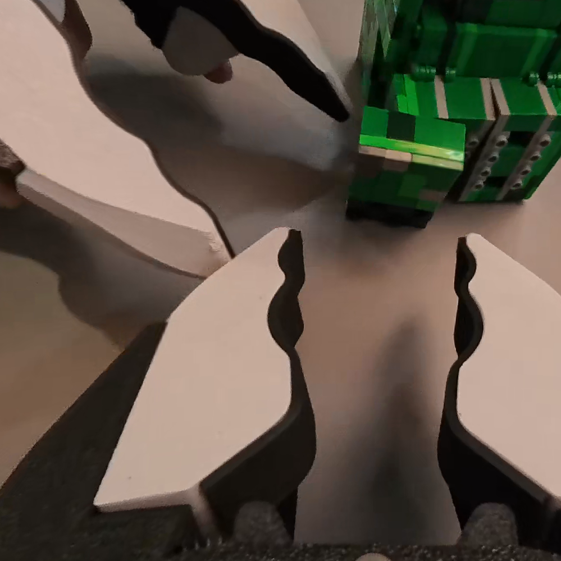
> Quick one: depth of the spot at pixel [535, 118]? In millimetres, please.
131 millimetres
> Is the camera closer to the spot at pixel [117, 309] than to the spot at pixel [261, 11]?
No
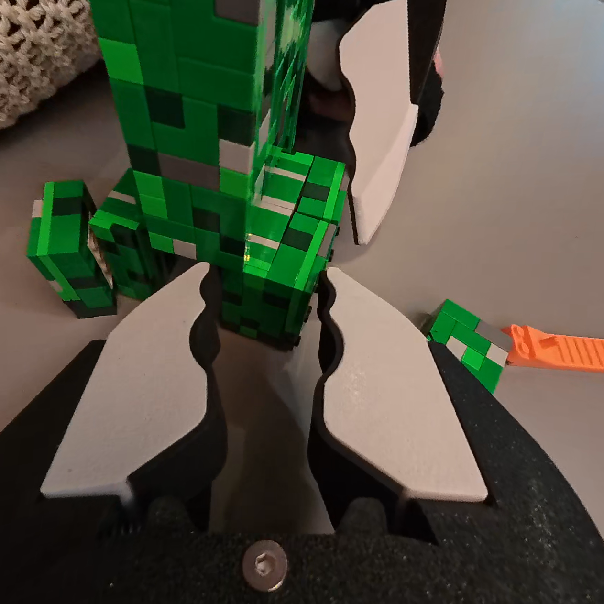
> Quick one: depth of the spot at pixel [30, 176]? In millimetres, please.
188 millimetres
